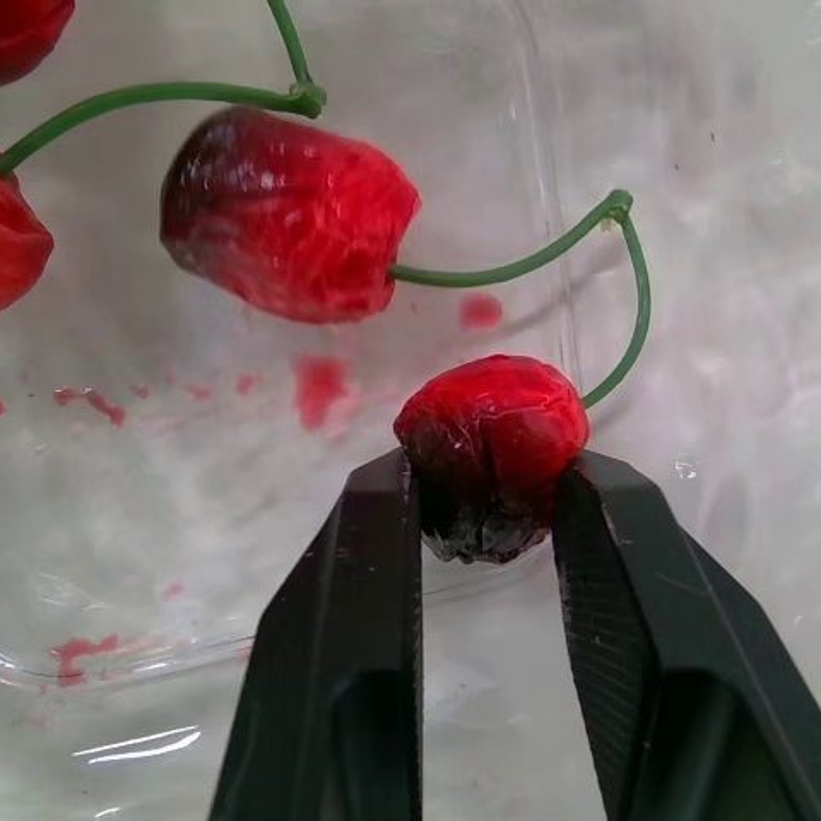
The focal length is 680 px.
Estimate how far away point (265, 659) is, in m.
0.063
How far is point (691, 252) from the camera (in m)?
0.124
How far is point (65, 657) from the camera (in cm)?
12.6
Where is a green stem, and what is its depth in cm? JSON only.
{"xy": [298, 101], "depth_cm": 9.9}
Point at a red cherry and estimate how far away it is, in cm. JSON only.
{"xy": [283, 212], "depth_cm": 8.7}
